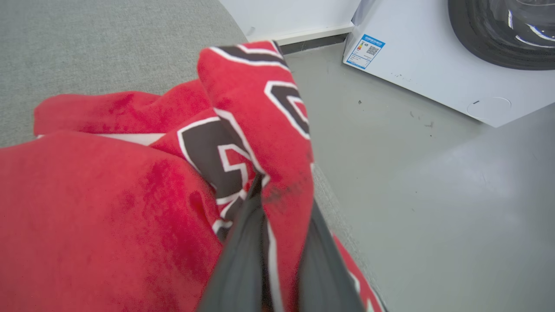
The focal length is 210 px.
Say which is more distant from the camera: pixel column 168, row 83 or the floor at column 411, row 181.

the floor at column 411, row 181

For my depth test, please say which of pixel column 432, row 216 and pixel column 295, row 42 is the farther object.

pixel column 295, row 42

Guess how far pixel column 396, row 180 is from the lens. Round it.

22 inches

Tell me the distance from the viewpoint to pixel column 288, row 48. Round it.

28 inches

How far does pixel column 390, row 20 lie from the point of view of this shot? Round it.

21 inches

